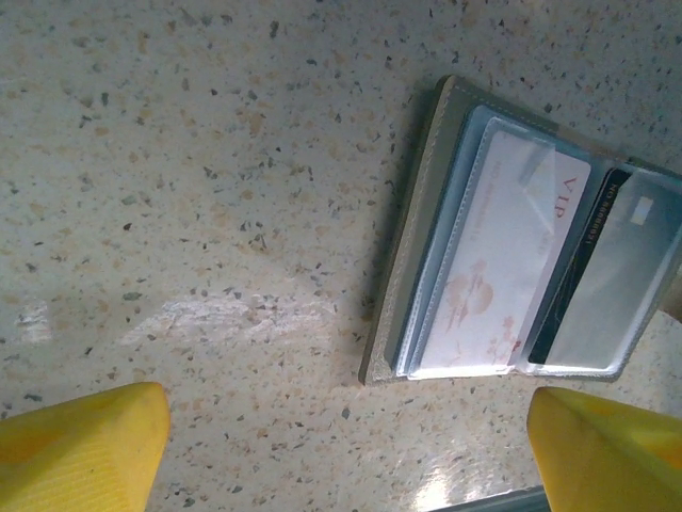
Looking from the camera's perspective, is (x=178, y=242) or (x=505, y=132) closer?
(x=178, y=242)

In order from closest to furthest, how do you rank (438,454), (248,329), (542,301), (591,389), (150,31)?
(150,31) < (248,329) < (542,301) < (438,454) < (591,389)

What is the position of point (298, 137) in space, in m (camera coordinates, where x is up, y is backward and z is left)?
(0.034, -0.120, 0.012)

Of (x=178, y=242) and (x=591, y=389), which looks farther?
(x=591, y=389)

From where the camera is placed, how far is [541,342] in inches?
6.95

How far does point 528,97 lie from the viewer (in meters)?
0.147

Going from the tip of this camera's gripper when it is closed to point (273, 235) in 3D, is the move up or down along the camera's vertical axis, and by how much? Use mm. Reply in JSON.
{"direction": "up", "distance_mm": 40}

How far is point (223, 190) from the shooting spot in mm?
117

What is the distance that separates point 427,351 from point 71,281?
11.6 cm

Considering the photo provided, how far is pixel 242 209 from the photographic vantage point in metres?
0.120

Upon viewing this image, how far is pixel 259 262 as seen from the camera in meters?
0.127

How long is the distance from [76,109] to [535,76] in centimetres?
14.3

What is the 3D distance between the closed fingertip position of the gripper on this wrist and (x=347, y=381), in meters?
0.063

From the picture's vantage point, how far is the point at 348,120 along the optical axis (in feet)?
0.408

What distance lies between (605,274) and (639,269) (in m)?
0.024

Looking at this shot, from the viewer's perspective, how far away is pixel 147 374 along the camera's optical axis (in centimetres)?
12.4

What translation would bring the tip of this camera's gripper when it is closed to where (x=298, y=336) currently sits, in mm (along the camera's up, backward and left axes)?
(7, -48, 16)

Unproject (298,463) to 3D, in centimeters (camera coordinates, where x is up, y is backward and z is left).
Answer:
(-8.0, -15.8, 1.6)

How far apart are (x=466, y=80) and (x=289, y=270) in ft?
0.276

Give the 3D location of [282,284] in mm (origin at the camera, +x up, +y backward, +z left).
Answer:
(-9, -132, 18)

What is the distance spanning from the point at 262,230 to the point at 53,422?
0.229ft

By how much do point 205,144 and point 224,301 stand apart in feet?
0.153

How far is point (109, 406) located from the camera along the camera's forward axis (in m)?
0.077

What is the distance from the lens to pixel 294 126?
0.119 metres

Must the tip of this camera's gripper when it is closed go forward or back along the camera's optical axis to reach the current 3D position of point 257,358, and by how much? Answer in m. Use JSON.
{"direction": "forward", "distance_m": 0.044}

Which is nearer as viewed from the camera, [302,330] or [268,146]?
[268,146]

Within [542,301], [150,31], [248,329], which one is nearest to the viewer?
[150,31]
